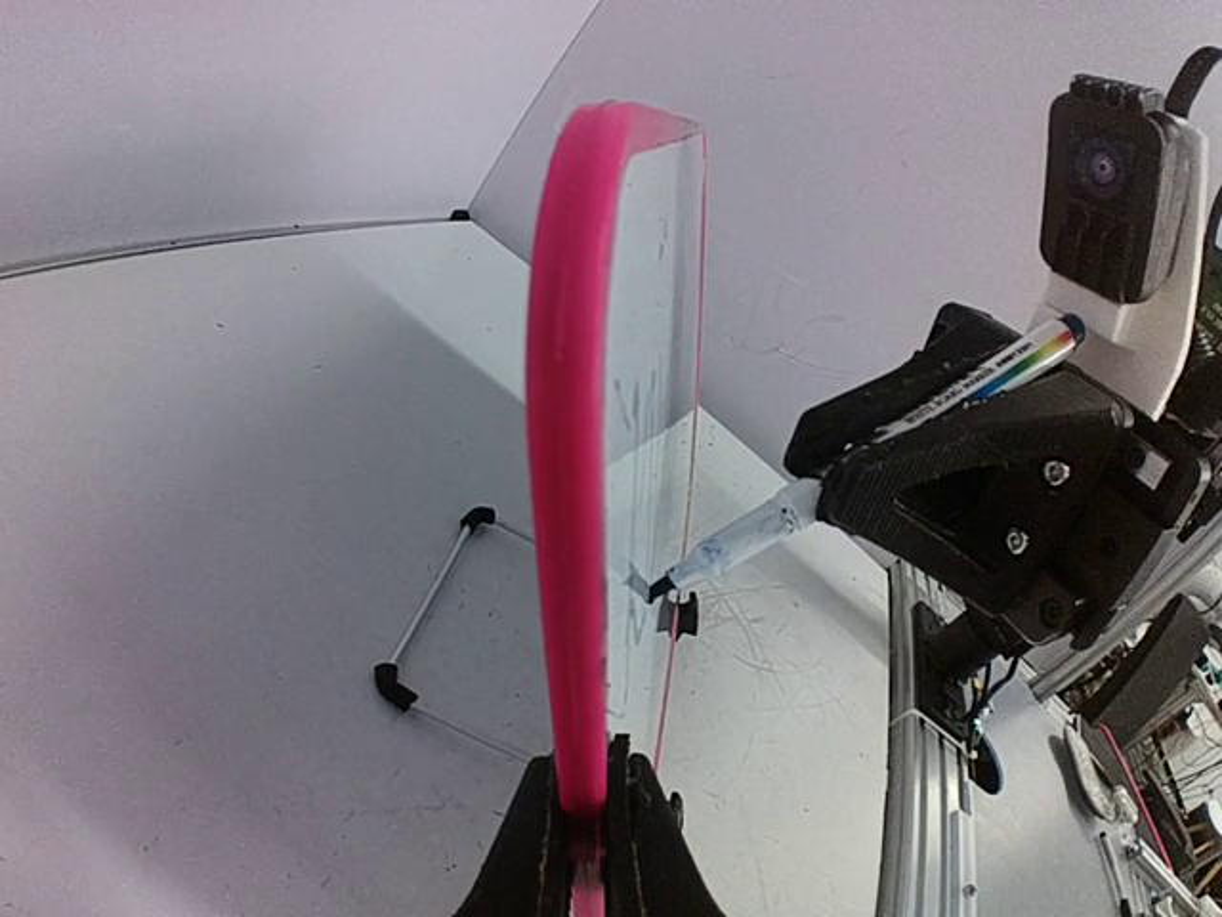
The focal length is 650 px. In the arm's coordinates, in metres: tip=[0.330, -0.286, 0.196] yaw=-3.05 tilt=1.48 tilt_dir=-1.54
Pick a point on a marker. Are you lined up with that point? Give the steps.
Marker: at (764, 532)
Going straight down, the gripper lands: below the image
Error right in the image ≈ 0.027 m
Error up in the image ≈ 0.053 m
Image right, in the arm's axes = (cos(yaw), sin(yaw)) = (cos(-3.05), sin(-3.05)) = (-0.996, -0.091)
Image up, in the arm's axes = (-sin(yaw), cos(yaw)) = (0.091, -0.996)
Move = error right · image right + error up · image up = 0.027 · (-0.996, -0.091) + 0.053 · (0.091, -0.996) = (-0.022, -0.055) m
Goal = tip + move = (0.330, -0.286) + (-0.022, -0.055) = (0.308, -0.341) m
Distance to move = √((-0.022)² + (-0.055)²) = 0.059 m
Lined up (within 0.02 m)? 0.059 ≥ 0.02, so no
